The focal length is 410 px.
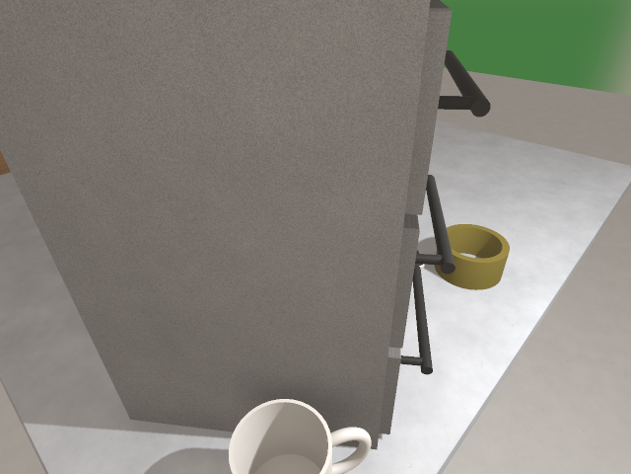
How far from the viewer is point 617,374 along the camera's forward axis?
1293 mm

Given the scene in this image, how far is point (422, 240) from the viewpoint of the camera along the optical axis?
667mm

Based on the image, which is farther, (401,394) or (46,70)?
(401,394)

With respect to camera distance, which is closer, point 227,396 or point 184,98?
point 184,98

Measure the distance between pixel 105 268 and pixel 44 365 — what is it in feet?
0.89

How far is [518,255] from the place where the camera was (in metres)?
0.63

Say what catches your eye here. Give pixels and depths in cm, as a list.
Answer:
- mug [291, 441]: 36.8 cm

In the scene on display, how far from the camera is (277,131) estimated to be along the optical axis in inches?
8.72

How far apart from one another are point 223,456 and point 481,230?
453 mm

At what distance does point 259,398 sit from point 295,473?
0.245 ft

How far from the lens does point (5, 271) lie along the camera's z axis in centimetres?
62.4

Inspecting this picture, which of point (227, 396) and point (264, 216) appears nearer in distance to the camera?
point (264, 216)

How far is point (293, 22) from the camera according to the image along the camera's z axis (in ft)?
0.62

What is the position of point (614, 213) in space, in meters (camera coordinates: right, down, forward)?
(1.528, -0.118, 2.083)

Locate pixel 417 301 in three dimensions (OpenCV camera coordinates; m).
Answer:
(0.113, 0.071, 0.450)

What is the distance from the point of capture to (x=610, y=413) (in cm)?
118.6

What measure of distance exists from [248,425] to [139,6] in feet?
0.97

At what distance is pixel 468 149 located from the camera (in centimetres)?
97.2
